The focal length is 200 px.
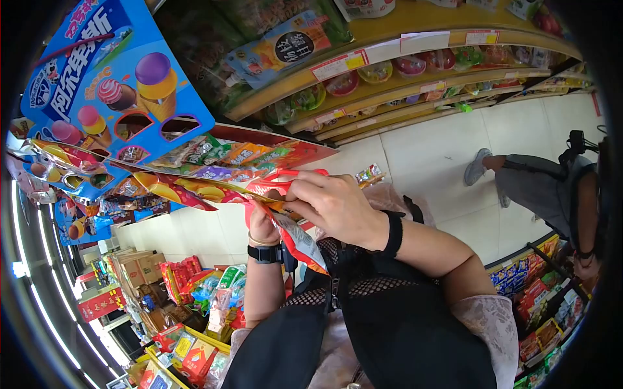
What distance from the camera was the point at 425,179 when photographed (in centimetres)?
118.6

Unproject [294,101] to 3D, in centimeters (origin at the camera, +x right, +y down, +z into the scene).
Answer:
(-3.8, -22.5, 49.1)

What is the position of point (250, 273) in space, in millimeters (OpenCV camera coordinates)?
(-117, 173, 361)

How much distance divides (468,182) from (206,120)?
4.970 ft

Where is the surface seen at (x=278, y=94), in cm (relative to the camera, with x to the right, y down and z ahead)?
(-5.6, -16.8, 33.5)

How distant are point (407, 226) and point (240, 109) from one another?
0.35m

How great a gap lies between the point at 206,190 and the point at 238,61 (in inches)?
7.95

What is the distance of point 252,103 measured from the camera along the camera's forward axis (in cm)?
34.5

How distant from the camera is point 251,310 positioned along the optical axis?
0.33m

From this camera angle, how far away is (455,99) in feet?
2.12

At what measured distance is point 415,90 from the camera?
18.57 inches

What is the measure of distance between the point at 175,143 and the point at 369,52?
309mm

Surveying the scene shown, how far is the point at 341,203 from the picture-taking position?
0.21 metres

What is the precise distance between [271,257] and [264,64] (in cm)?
34.3

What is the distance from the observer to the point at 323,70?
0.28 m

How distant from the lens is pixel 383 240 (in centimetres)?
23.5

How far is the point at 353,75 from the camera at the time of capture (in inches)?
16.71

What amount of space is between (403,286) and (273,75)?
350 millimetres
